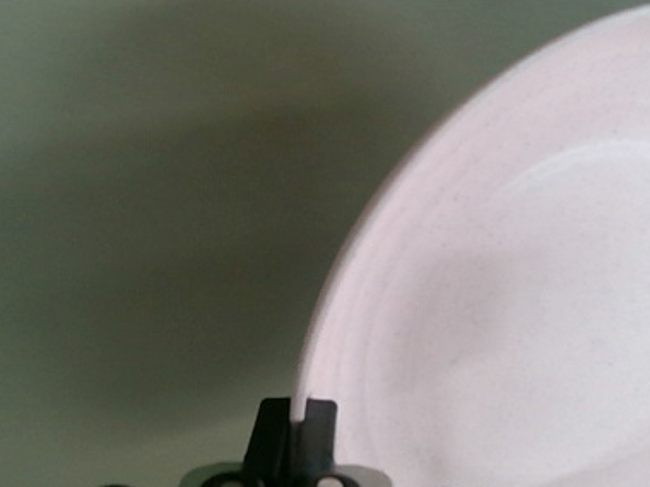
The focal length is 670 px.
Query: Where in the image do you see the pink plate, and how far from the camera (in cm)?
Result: (621, 310), 19.4 cm
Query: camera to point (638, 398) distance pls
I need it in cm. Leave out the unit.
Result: 20.7
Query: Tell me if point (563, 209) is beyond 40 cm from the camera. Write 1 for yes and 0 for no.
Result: 0
